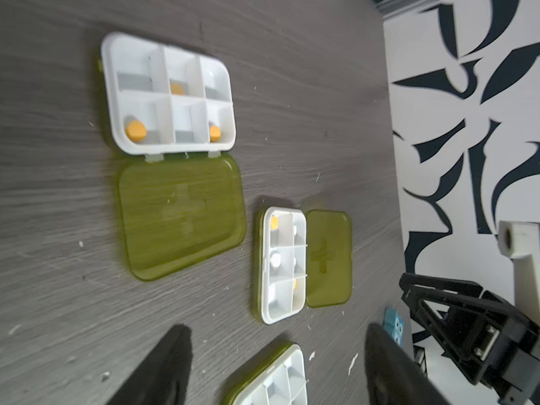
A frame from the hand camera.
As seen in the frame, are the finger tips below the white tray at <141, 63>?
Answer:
yes
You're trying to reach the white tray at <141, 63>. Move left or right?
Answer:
left
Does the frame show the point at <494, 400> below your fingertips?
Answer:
yes
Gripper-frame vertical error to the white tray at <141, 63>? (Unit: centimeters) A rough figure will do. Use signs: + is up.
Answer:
7
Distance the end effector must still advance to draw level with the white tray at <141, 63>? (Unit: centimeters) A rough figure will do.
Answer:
13
